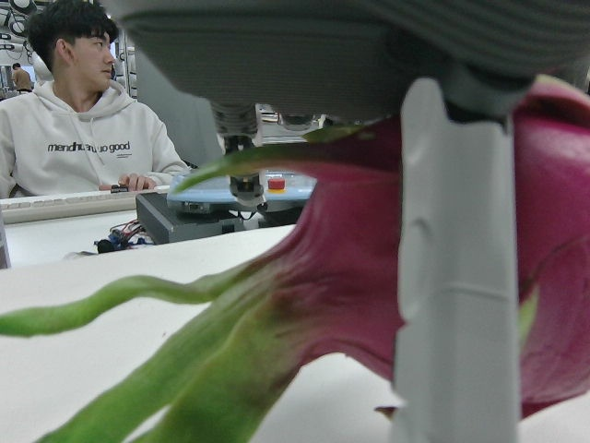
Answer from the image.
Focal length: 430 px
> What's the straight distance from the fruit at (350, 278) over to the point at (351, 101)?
Around 4.6 cm.
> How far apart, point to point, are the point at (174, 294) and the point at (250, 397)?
Around 7.2 cm.
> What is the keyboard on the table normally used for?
Typing on a computer.
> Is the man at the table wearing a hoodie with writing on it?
Yes, he is.
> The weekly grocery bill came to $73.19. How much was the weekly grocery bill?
The weekly grocery bill was $73.19.
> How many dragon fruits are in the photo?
There is one dragon fruit.
